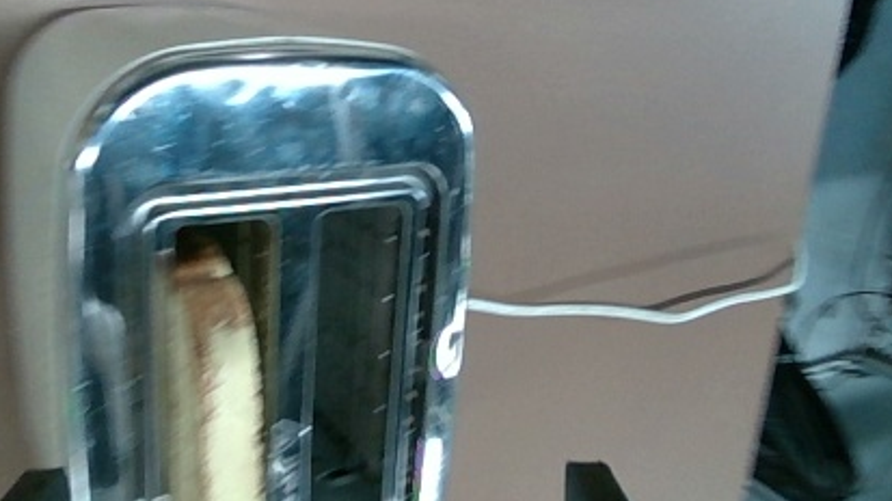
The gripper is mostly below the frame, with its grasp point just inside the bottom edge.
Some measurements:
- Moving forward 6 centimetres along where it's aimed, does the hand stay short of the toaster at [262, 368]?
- yes
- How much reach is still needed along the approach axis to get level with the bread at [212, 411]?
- ~11.1 centimetres
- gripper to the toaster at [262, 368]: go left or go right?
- left
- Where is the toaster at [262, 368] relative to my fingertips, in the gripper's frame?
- 2.7 centimetres left, then 2.3 centimetres down, then 13.0 centimetres forward
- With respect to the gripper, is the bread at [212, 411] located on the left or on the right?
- left
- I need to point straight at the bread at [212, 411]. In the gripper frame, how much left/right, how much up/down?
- 4.2 centimetres left, then 3.1 centimetres down
